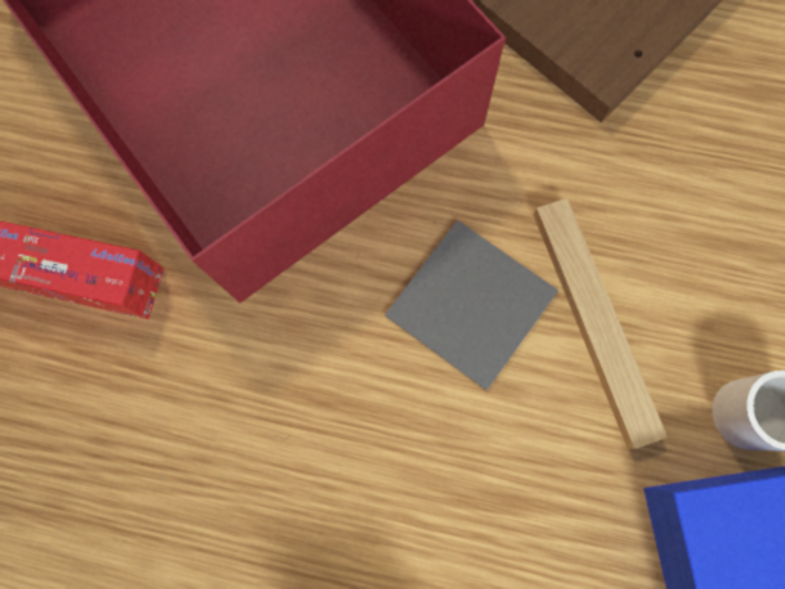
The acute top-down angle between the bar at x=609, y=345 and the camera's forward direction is 14 deg.
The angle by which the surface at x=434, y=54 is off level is 90 deg.
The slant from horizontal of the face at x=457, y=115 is 90 deg.
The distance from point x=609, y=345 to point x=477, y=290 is 9.0 cm.
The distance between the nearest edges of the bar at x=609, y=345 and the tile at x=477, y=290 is 0.4 cm.
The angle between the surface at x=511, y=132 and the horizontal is 0 deg.
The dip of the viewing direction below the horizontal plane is 77 deg.
